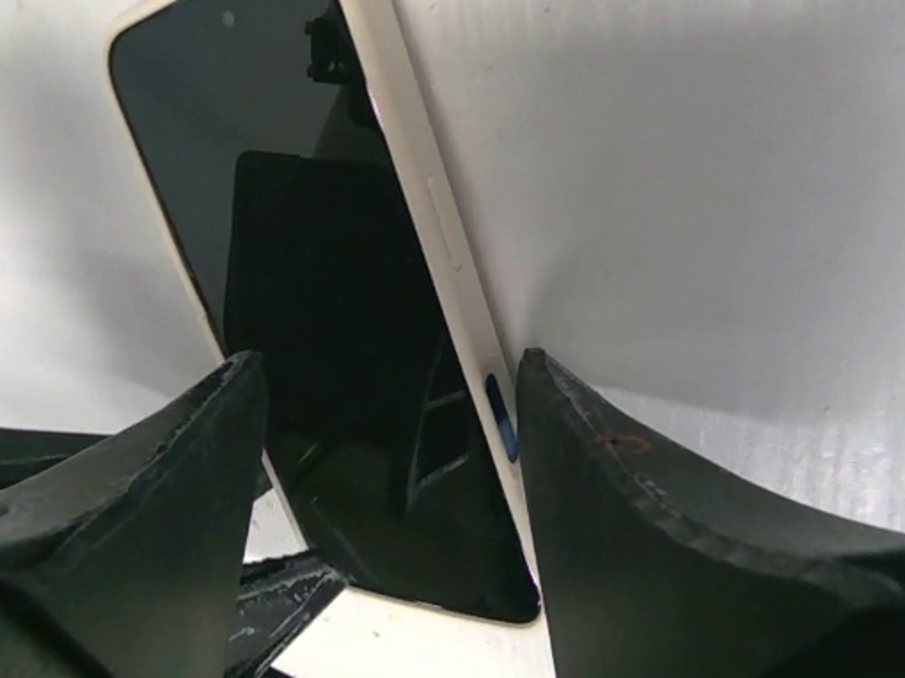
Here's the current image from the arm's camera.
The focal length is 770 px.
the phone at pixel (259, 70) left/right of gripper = Left
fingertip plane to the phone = 0.04 metres
